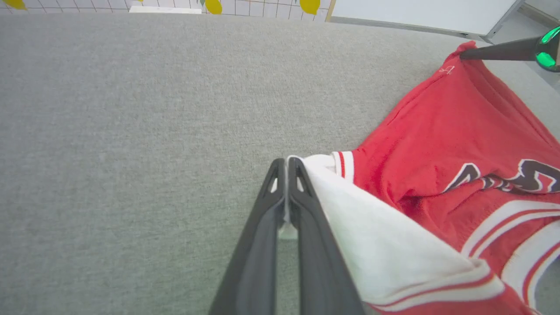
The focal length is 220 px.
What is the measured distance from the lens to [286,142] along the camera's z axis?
180 mm

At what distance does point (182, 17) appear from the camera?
0.28m

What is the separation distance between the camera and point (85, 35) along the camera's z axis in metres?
0.22

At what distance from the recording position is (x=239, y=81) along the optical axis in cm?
21.2

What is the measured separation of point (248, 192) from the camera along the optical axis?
153mm

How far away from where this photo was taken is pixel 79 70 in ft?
0.62

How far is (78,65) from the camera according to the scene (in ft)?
0.64

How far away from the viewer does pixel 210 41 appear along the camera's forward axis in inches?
9.71

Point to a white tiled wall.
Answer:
(263,5)

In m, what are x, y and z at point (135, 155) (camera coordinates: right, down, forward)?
(-0.106, 0.005, 0.154)

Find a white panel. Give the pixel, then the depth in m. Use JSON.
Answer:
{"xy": [416, 12], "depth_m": 1.032}

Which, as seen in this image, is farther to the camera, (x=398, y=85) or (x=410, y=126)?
(x=398, y=85)

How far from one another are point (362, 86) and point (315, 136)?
0.10 metres

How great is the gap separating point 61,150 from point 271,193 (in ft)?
0.55

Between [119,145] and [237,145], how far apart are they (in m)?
0.09

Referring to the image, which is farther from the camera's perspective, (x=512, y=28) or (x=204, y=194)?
(x=512, y=28)

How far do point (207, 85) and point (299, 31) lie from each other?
17.2 centimetres

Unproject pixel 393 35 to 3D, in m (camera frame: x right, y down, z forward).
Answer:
(0.192, -0.193, 0.352)
